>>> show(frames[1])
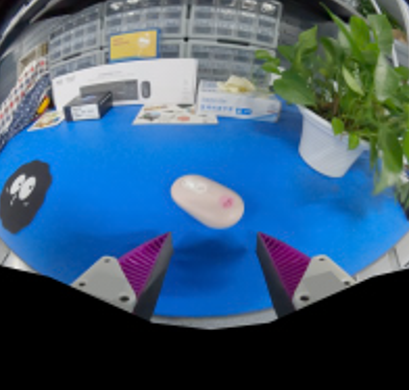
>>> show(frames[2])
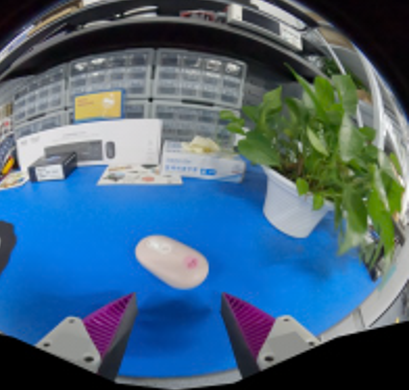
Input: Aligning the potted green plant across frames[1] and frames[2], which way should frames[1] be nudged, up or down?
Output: down
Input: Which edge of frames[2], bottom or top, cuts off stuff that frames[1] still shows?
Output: bottom
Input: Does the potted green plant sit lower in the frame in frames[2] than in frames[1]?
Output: yes
